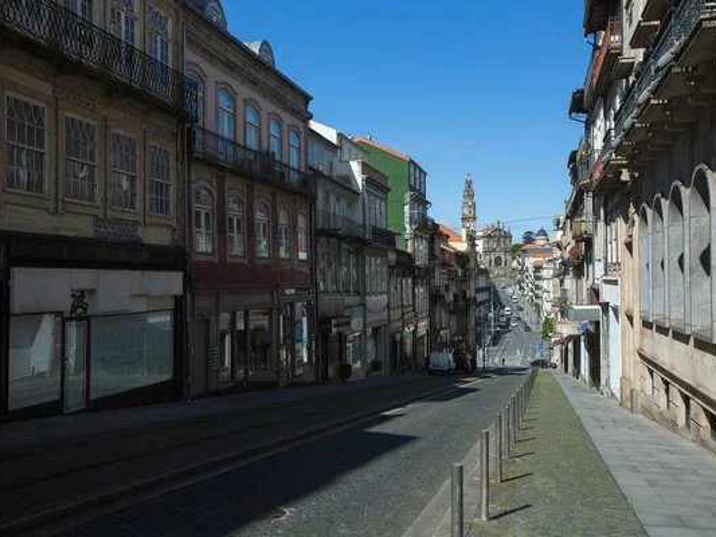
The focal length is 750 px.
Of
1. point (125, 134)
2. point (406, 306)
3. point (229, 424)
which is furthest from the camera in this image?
point (406, 306)

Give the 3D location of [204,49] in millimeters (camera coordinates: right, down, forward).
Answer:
(-4699, -6742, 23056)

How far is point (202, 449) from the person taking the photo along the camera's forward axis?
11403 millimetres

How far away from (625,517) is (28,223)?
1223 cm

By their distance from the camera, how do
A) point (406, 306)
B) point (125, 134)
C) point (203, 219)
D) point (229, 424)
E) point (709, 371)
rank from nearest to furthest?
1. point (709, 371)
2. point (229, 424)
3. point (125, 134)
4. point (203, 219)
5. point (406, 306)

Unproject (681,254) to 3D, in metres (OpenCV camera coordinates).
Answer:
(5.94, -0.26, 13.59)

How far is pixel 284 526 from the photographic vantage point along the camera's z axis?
7.44 meters

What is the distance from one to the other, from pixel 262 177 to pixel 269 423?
42.2 ft

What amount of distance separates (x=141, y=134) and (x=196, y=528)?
13623 millimetres

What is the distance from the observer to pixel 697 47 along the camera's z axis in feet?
29.0

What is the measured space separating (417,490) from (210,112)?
670 inches

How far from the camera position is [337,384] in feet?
111

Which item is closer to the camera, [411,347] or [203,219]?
[203,219]

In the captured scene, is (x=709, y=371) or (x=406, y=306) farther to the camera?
(x=406, y=306)

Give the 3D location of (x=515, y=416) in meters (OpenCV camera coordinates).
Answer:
(2.84, 2.68, 13.45)

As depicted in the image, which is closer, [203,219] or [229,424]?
[229,424]

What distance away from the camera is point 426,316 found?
61053 mm

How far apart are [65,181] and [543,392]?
18974 mm

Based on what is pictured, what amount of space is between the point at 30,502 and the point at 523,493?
5314 mm

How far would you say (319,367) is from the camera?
108ft

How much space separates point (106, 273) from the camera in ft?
56.0

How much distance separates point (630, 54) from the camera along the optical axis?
849 inches

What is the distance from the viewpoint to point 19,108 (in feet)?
48.1
